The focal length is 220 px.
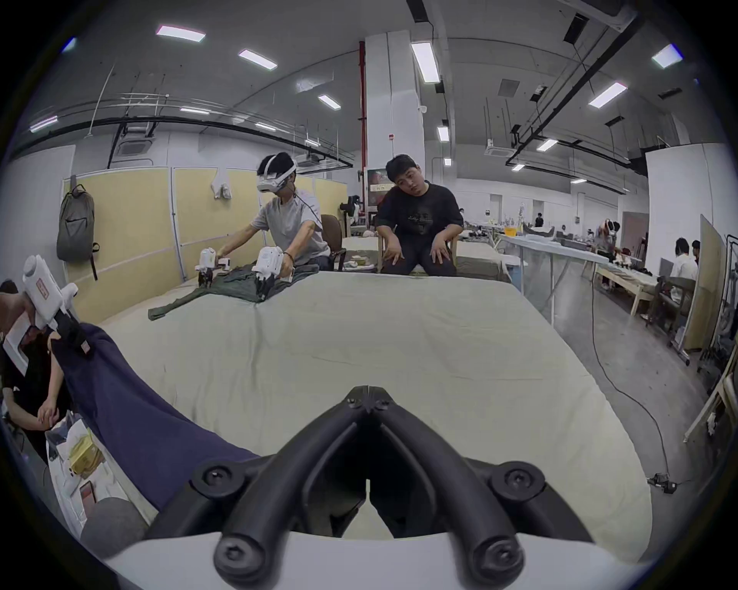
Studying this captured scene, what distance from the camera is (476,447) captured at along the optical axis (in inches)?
9.46

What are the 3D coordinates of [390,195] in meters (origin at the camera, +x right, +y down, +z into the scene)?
(0.144, -0.682, 1.386)

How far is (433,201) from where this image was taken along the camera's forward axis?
4.322 ft

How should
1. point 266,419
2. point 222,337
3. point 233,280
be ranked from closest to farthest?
point 266,419 → point 222,337 → point 233,280

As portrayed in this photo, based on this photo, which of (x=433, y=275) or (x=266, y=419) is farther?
(x=433, y=275)

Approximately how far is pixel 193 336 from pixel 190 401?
309 mm

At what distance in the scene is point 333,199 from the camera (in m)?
3.22

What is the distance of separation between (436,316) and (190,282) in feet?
4.89

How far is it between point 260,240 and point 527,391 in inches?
94.75

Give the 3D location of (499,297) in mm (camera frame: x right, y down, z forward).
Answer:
(516, 7, 770)

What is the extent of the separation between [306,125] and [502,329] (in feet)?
32.96

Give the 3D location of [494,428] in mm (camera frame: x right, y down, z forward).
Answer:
(196, 208, 264)

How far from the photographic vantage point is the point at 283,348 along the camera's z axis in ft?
1.63

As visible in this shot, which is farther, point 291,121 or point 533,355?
point 291,121

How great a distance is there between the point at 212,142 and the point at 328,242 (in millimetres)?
9027

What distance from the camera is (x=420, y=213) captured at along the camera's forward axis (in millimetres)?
1361

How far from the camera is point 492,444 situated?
0.782ft

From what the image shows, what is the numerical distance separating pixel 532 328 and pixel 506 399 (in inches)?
13.22

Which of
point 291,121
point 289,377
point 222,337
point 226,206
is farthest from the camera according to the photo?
point 291,121

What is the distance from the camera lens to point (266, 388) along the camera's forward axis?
1.206 feet

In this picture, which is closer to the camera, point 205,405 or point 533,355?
point 205,405

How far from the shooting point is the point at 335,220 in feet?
5.61

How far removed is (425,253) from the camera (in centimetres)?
139.8
